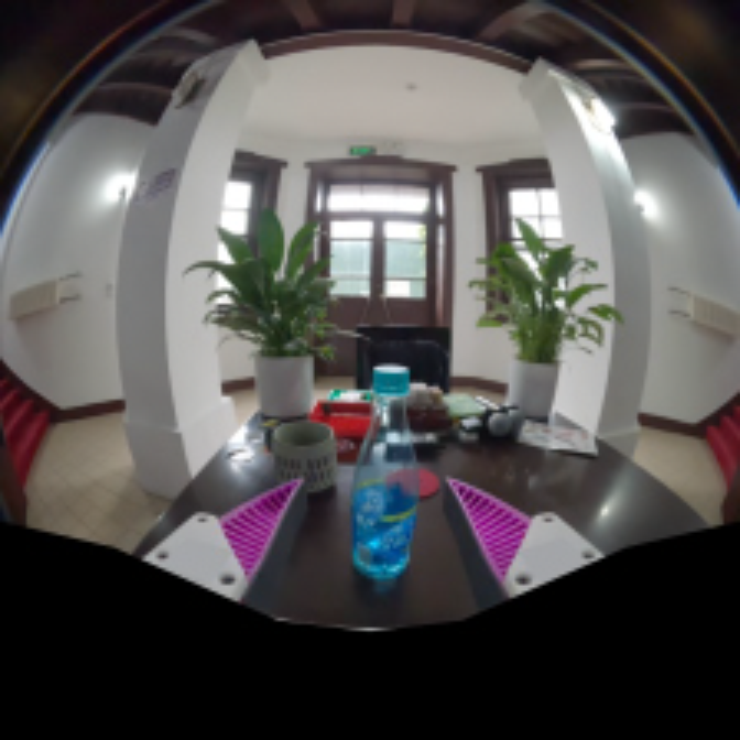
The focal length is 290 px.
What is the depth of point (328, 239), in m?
3.71
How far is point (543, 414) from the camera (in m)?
0.72
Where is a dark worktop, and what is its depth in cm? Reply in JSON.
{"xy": [563, 497], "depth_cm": 36.6}
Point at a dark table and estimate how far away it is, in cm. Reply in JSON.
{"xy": [332, 569], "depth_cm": 26.6}
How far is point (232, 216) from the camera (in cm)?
308.5
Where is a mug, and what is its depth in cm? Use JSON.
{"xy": [305, 450], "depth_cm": 39.1}
